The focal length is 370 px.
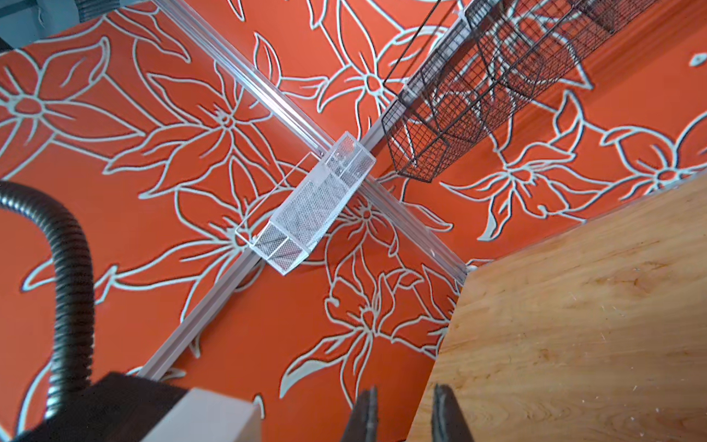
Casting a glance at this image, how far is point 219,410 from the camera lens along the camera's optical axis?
0.105 m

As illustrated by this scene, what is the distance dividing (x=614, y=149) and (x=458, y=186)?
1.004 feet

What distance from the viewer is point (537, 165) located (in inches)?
24.89

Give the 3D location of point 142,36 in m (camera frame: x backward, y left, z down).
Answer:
(-0.809, 0.426, -0.359)

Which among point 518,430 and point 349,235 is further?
point 349,235

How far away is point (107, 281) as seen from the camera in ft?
2.115

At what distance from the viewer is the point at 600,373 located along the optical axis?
42.2 centimetres

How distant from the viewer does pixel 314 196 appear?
0.694 m

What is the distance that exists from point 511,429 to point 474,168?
43.2cm

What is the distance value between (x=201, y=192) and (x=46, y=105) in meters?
0.269

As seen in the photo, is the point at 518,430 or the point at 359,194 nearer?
the point at 518,430

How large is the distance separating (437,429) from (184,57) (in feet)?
3.025

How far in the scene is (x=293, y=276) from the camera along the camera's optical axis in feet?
2.513

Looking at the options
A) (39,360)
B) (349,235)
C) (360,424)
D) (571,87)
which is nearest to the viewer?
(360,424)

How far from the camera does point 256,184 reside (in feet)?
2.632

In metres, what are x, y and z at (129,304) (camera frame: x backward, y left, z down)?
(-0.645, 0.345, 0.119)

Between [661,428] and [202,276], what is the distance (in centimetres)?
68.0

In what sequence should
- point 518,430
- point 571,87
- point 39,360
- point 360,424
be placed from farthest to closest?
point 39,360 > point 571,87 > point 518,430 > point 360,424

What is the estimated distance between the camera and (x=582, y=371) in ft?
1.460

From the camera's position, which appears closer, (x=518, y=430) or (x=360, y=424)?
(x=360, y=424)

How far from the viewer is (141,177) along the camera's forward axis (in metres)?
0.715

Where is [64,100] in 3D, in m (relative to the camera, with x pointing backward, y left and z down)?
(-0.708, 0.494, -0.200)

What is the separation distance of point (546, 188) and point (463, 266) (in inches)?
12.81
